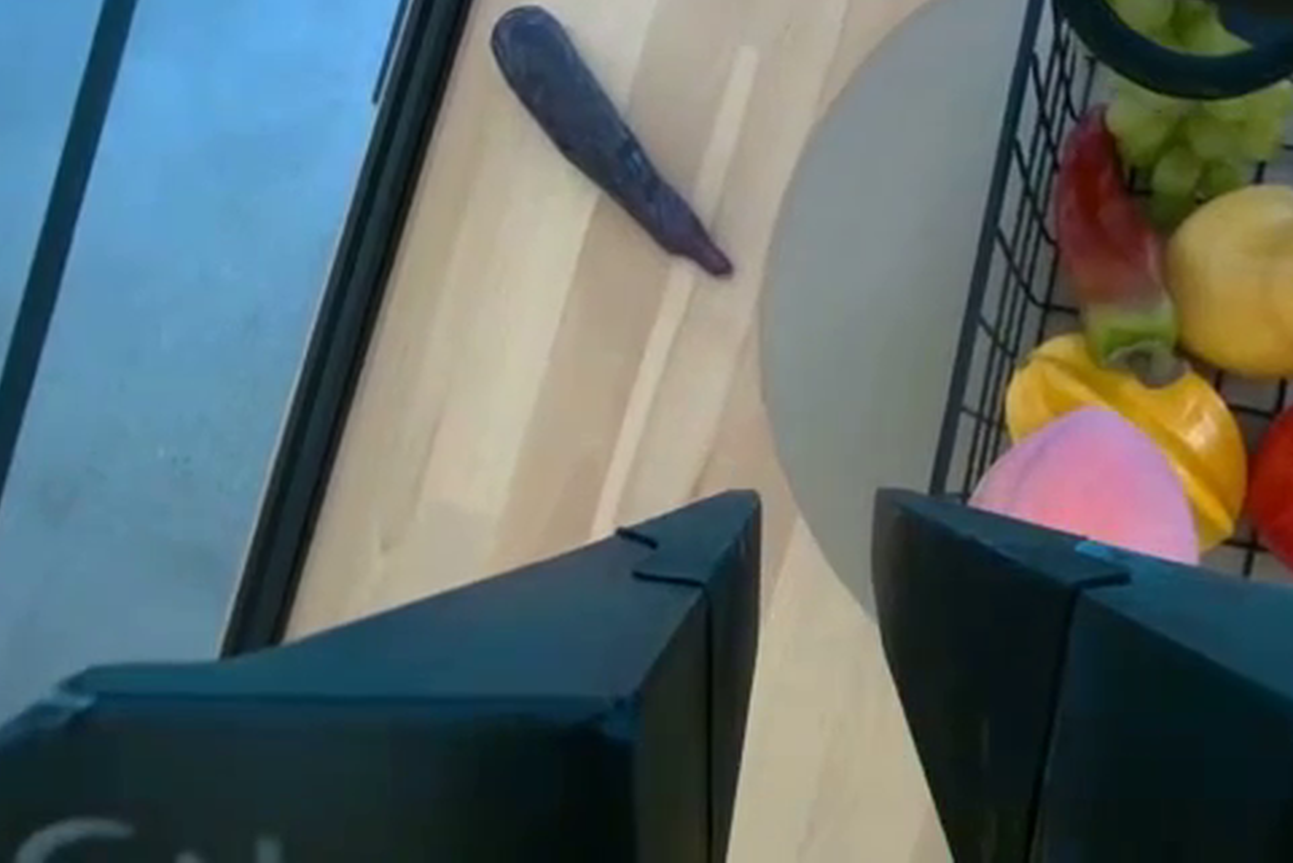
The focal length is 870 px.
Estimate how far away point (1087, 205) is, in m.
0.34
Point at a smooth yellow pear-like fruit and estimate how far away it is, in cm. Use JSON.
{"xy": [1278, 283], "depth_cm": 30.4}
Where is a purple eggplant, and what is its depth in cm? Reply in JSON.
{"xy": [555, 84], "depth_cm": 41.2}
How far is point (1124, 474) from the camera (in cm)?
27.2
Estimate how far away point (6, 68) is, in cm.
160.3
